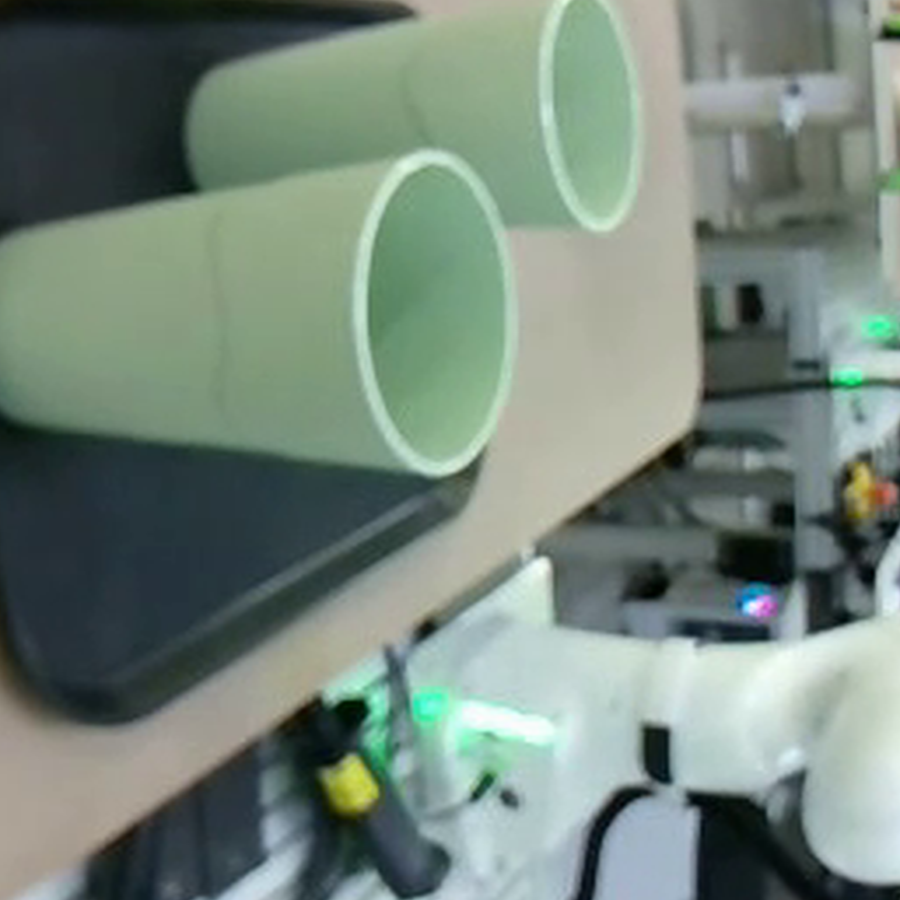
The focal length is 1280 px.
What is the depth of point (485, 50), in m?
0.40
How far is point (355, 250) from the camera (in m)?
0.30
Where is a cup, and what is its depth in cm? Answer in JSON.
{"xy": [323, 313], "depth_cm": 30.6}
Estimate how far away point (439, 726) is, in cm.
94.6
